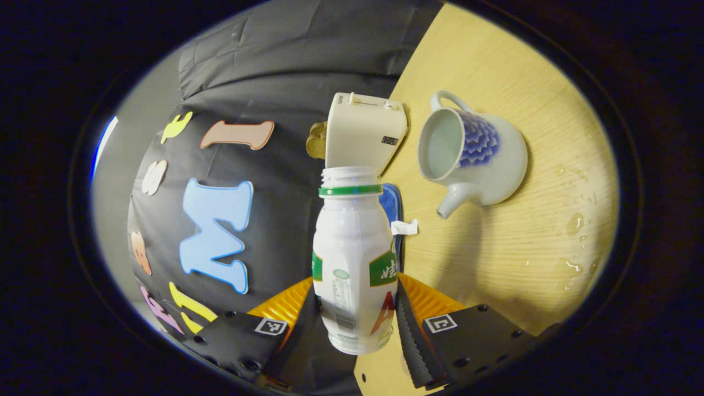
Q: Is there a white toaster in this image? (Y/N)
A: Y
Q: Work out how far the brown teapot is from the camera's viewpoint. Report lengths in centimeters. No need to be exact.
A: not in frame
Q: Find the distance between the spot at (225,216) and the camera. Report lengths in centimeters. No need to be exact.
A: about 44 cm
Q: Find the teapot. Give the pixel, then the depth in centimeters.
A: (470,157), 9 cm
